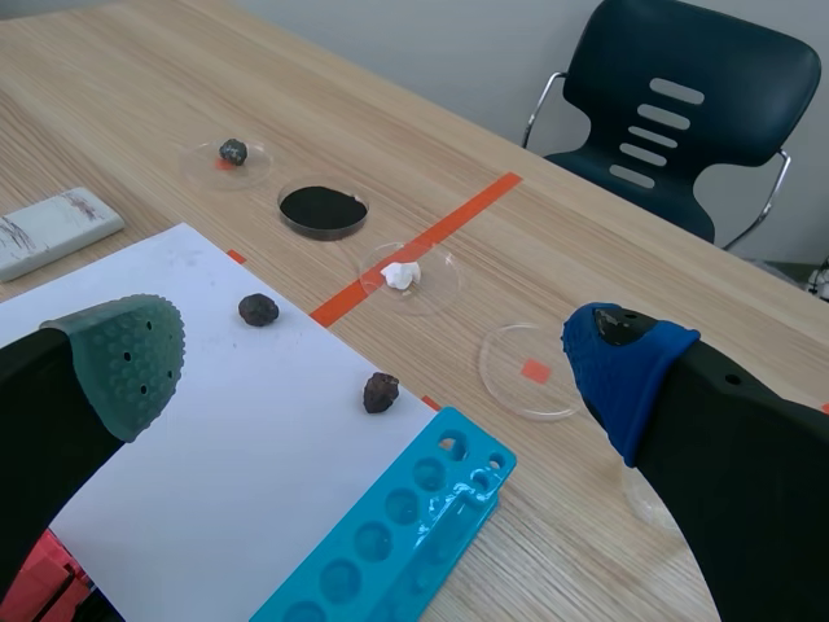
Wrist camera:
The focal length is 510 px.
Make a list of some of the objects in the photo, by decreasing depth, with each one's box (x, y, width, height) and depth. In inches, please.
1. dark blue chair: [522, 0, 299, 249]; 41.5 in
2. clear petri dish: [180, 139, 95, 53]; 20.6 in
3. dark brown rock: [219, 139, 30, 27]; 20.6 in
4. clear petri dish: [277, 175, 92, 66]; 19.8 in
5. black powder: [280, 187, 88, 45]; 19.7 in
6. clear petri dish: [359, 242, 102, 73]; 18.1 in
7. white chunk: [381, 262, 40, 28]; 17.3 in
8. clear petri dish: [479, 324, 104, 97]; 16.1 in
9. white marbled eraser: [0, 188, 124, 93]; 16.1 in
10. dark brown rock: [238, 293, 42, 34]; 15.2 in
11. dark brown rock: [364, 372, 35, 41]; 13.9 in
12. white paper sheet: [0, 225, 434, 397]; 13.2 in
13. clear petri dish: [622, 463, 62, 76]; 13.1 in
14. blue plastic tube rack: [251, 407, 265, 215]; 9.2 in

